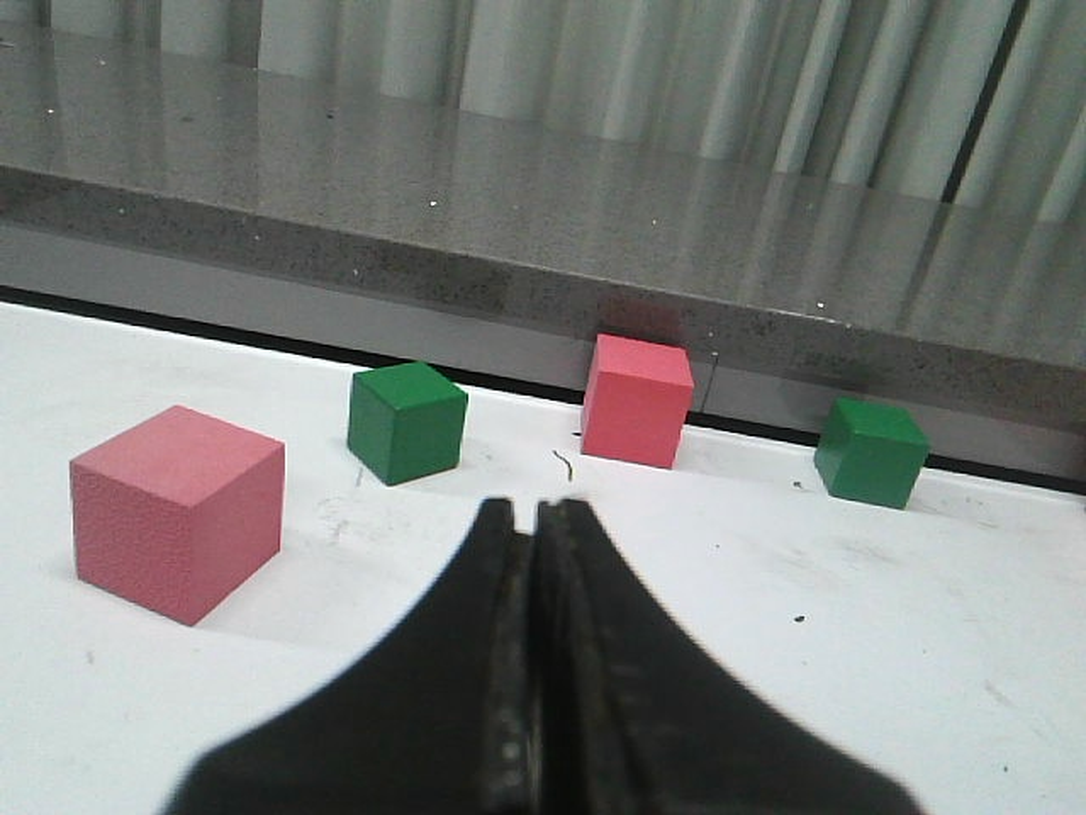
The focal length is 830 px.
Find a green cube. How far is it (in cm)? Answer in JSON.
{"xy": [404, 425], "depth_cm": 44.8}
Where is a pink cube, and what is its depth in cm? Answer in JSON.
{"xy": [179, 496], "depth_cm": 32.4}
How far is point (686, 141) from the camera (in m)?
1.154
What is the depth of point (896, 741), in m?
0.355
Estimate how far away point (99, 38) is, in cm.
112.7
